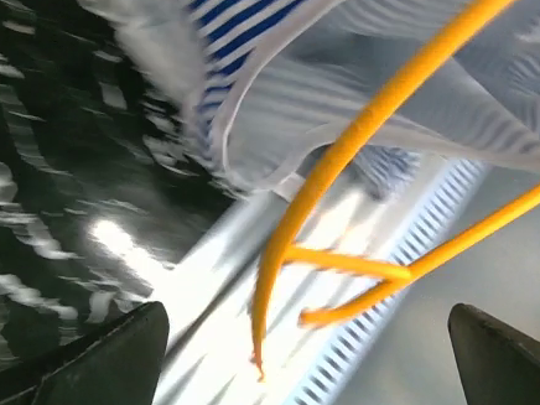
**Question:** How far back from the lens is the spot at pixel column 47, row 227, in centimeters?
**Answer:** 34 centimeters

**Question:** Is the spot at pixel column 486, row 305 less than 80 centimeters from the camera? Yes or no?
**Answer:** yes

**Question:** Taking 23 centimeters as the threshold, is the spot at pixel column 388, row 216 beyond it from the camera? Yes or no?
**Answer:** yes

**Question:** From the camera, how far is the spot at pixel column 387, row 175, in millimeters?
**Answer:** 465 millimeters

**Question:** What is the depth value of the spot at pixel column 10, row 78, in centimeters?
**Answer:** 35 centimeters

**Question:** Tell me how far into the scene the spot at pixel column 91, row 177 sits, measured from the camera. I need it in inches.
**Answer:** 14 inches

